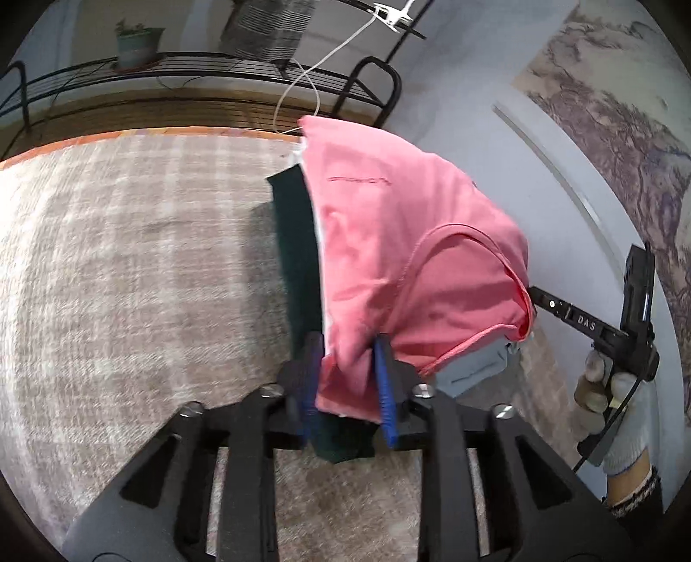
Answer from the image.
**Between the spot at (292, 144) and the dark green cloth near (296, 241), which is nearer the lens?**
The dark green cloth near (296, 241).

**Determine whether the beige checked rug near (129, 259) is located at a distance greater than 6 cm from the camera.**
Yes.

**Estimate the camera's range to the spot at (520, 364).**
~27.1 cm.

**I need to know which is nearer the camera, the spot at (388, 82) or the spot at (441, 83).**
The spot at (441, 83).

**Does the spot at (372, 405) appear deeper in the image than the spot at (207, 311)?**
No.

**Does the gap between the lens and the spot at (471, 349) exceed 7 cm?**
Yes.

